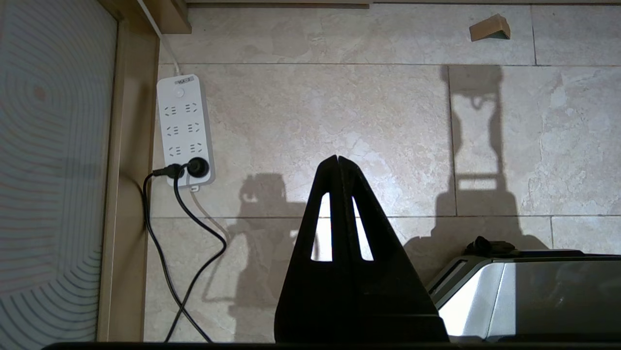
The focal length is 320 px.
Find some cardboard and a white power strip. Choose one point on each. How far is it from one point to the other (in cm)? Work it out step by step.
Cardboard: at (490, 27), depth ≈ 66.8 cm
White power strip: at (184, 119), depth ≈ 63.4 cm
Gap across the image ≈ 67.1 cm
Depth gap = 66.8 - 63.4 = 3.4 cm
Total distance = sqrt(gap across the image^2 + depth gap^2) = sqrt(67.1^2 + 3.4^2) = 67.2 cm
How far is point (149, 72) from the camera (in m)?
0.645
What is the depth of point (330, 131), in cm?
67.1
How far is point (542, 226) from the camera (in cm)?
65.7
